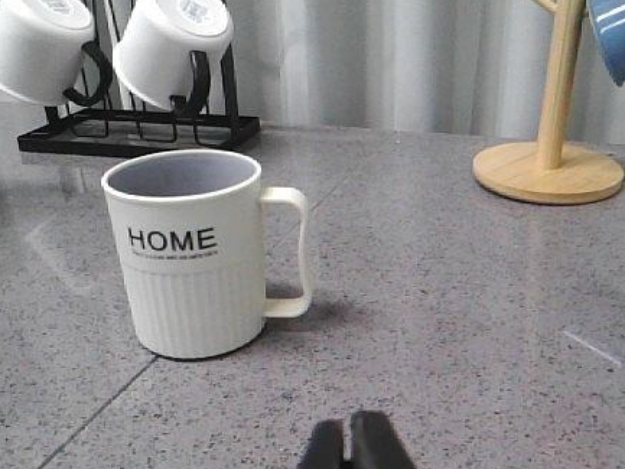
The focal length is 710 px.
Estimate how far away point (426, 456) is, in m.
0.322
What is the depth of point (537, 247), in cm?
51.4
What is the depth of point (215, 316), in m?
0.382
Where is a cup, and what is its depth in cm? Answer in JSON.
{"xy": [185, 205], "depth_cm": 34.4}
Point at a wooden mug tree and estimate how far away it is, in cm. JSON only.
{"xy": [553, 172], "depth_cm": 61.6}
